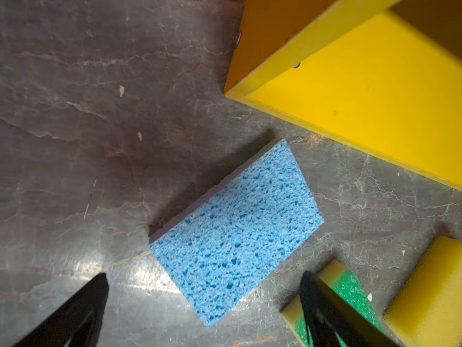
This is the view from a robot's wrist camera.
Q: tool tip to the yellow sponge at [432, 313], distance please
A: About 24.7 centimeters
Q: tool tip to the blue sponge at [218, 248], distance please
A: About 4.4 centimeters
